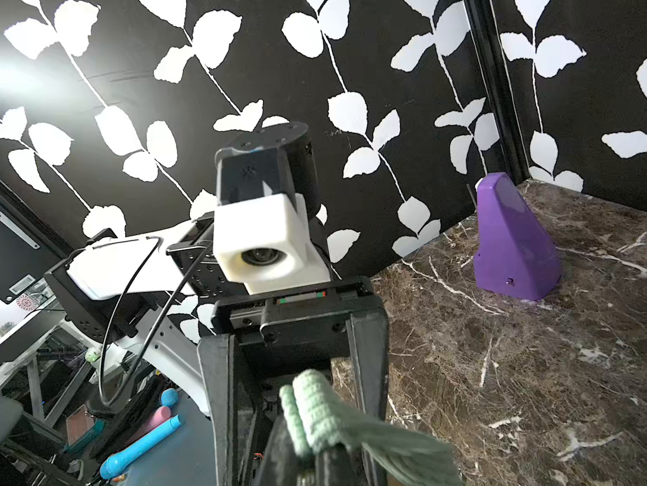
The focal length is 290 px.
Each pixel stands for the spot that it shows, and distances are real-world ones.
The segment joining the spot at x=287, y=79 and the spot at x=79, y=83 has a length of 41.4 cm.
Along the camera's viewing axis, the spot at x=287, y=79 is 63.0 cm out.
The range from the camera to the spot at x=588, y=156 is 59.5 cm.
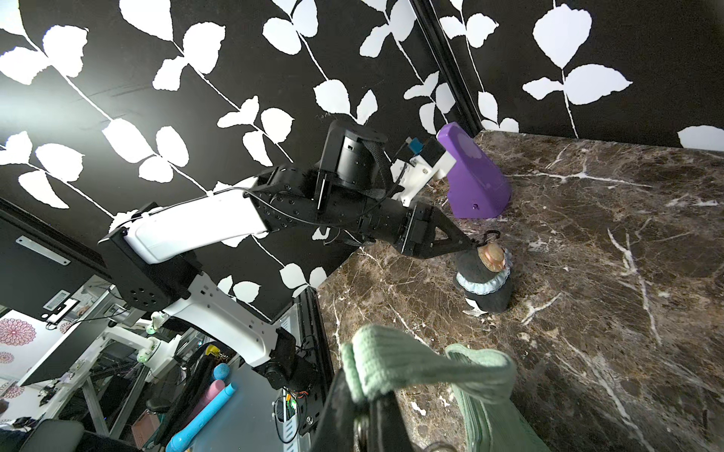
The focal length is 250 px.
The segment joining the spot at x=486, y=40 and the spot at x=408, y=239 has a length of 54.0 cm.
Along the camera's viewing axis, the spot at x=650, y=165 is 40.8 cm out.
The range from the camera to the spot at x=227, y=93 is 61.1 cm.
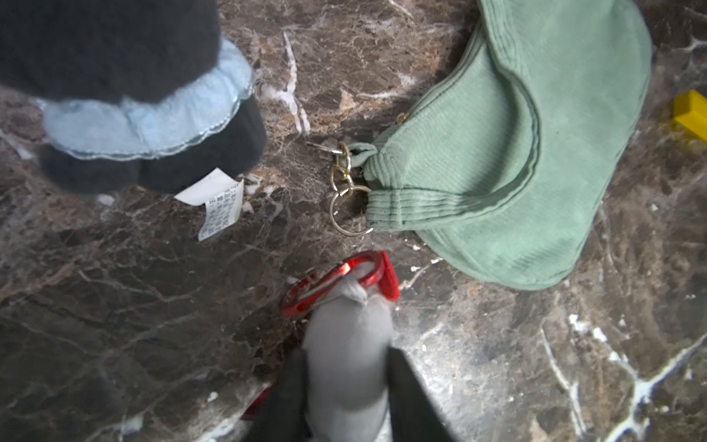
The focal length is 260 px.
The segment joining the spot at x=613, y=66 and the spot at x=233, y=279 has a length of 30.8 cm.
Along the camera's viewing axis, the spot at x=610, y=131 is 19.9 cm out.
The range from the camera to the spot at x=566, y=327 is 19.4 cm.
